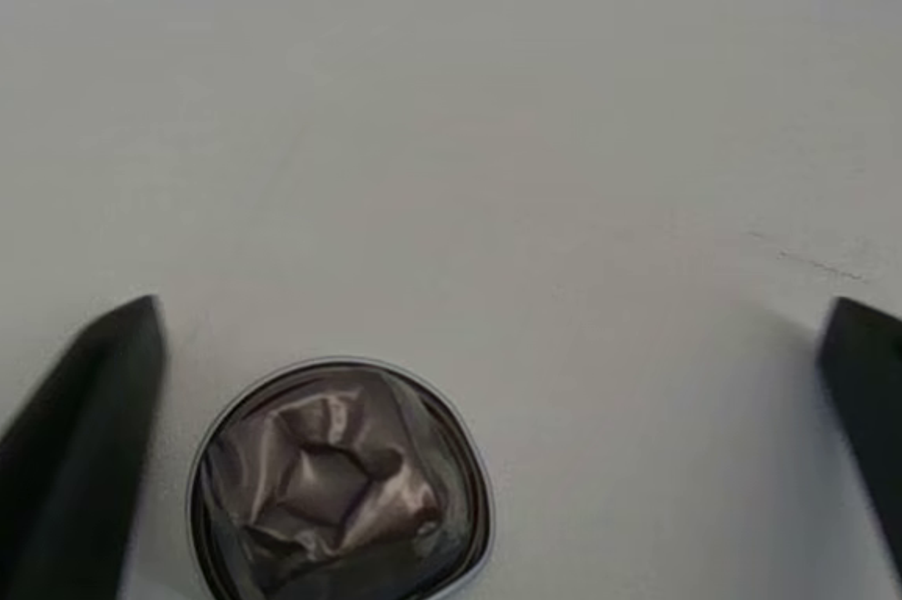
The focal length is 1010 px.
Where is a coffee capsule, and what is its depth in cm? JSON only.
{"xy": [338, 510], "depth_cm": 9.5}
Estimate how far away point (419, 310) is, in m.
0.130
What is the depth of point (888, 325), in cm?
11.0
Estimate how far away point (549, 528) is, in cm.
12.3
